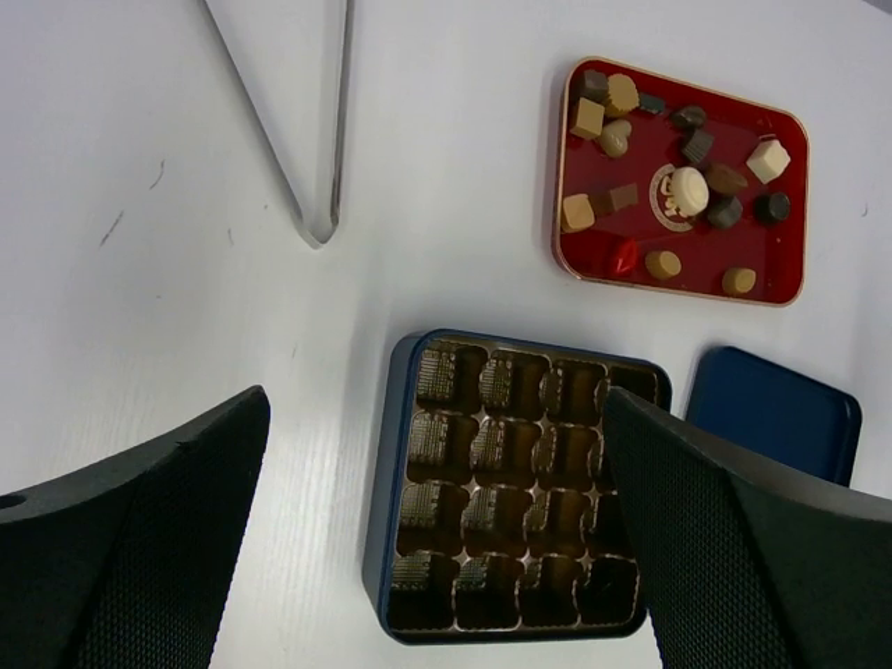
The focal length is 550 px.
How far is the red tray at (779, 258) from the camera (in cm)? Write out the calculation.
True size ~ 16.5 cm
Opposite edges: (669, 290), (696, 87)
Apparent size = sqrt((696 - 669)**2 + (290 - 87)**2) = 205 px
Depth = focal length * true size / apparent size = 550 * 16.5 / 205 = 44.3 cm
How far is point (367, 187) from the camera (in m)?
0.37
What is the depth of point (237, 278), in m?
0.34
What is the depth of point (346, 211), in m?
0.36
